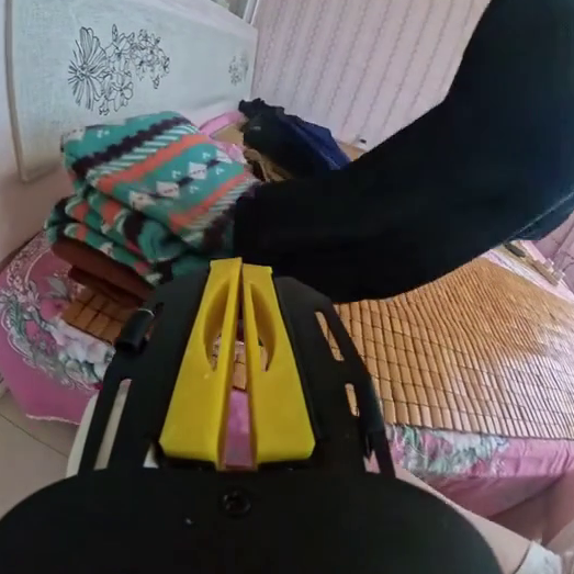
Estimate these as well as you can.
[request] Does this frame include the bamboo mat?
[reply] yes
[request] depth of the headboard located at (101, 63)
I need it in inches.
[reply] 19.0 inches
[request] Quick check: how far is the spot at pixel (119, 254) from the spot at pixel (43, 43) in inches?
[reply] 17.1 inches
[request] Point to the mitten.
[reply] not found
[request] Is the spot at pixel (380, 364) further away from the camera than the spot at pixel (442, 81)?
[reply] no
